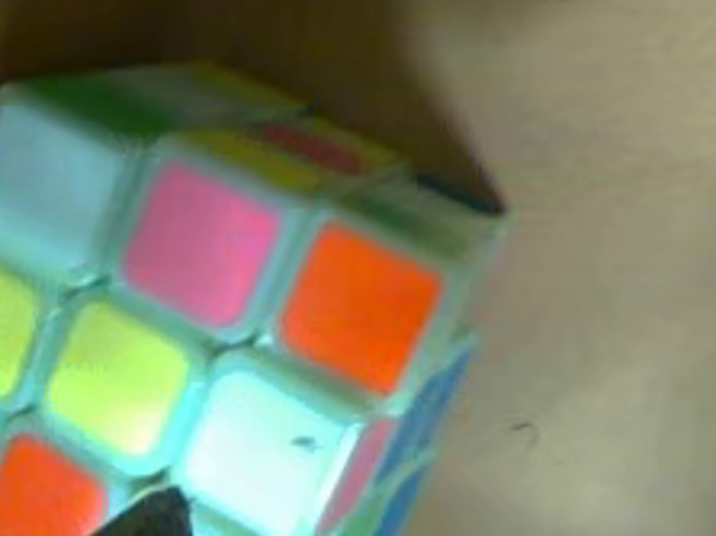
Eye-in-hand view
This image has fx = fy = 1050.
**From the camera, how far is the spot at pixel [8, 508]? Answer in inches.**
Around 5.3 inches.

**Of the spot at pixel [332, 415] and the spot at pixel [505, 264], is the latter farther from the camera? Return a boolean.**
true

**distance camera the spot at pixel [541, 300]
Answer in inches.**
Estimated at 6.7 inches.

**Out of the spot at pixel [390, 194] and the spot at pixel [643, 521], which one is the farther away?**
The spot at pixel [643, 521] is further.

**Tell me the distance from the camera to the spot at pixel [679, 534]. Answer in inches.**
About 6.8 inches from the camera.

